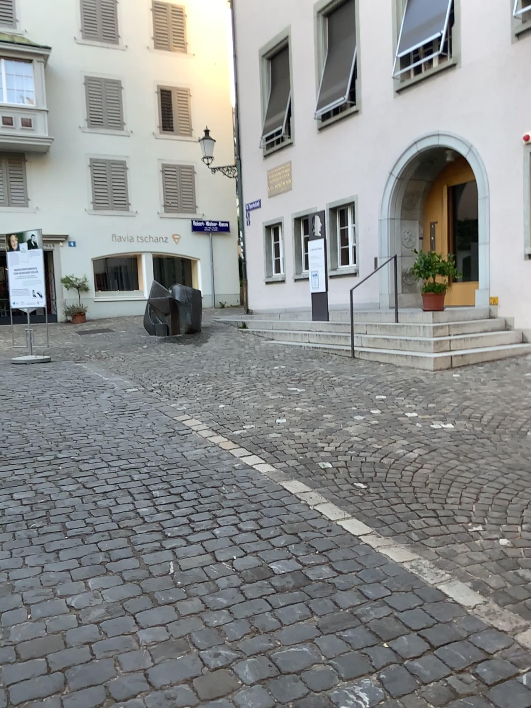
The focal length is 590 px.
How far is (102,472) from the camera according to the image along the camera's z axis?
4.10 metres

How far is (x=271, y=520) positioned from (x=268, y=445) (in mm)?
1341

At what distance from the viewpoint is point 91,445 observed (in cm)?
478

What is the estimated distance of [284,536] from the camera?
3.10m

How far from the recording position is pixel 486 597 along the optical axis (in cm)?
255

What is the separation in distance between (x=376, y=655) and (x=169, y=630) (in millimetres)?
786

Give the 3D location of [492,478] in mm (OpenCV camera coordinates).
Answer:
(1505, 873, 3877)

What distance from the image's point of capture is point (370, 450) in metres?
4.44

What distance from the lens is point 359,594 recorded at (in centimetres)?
253

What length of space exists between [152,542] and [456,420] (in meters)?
2.93

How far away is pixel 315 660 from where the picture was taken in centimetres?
207

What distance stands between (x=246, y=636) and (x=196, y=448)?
99.7 inches

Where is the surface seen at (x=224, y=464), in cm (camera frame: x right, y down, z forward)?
(-30, 88, 434)

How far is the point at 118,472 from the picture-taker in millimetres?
4109

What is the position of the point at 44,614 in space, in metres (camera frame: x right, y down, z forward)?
(-0.89, 1.08, 2.37)

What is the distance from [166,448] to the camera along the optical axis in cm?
471

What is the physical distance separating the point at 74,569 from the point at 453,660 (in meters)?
1.68

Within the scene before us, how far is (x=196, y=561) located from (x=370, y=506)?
1.20m
